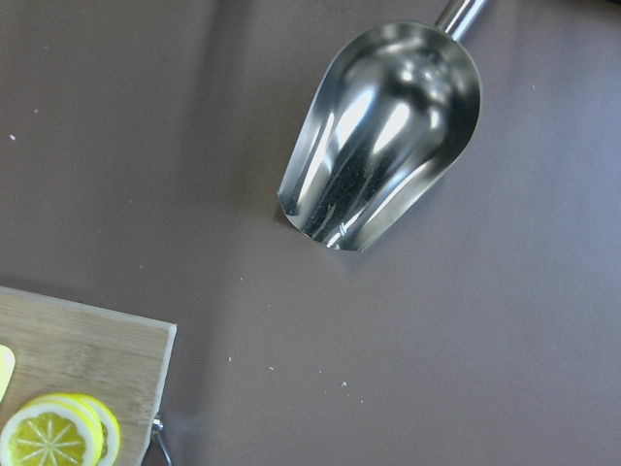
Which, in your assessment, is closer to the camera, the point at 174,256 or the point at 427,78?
the point at 427,78

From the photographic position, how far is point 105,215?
0.998 feet

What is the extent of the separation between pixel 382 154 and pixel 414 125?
28 millimetres

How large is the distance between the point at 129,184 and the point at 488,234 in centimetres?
25.4

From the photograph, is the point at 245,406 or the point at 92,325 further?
the point at 245,406

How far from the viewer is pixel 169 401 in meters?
0.311

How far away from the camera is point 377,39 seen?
10.68 inches

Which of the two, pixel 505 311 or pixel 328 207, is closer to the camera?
pixel 328 207

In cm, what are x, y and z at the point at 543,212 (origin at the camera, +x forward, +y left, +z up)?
(32.5, -16.8, 1.4)

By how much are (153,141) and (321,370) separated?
0.646 feet

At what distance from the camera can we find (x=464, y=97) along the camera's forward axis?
0.912 ft

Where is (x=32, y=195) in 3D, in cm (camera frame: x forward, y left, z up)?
(30.1, 18.7, 2.4)

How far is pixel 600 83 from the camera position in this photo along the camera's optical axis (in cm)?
32.4

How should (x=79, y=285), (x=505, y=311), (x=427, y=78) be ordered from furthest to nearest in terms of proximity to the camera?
(x=505, y=311) > (x=79, y=285) > (x=427, y=78)

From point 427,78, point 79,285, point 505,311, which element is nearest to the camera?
point 427,78

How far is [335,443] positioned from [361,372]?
0.054 meters

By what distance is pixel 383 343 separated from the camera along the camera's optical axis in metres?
0.320

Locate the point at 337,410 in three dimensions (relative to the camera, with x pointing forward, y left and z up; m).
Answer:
(0.319, -0.018, -0.127)

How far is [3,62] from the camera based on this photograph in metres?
0.296

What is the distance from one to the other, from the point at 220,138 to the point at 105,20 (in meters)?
0.109

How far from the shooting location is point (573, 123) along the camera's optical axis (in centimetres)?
32.4

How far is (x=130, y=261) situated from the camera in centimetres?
30.6
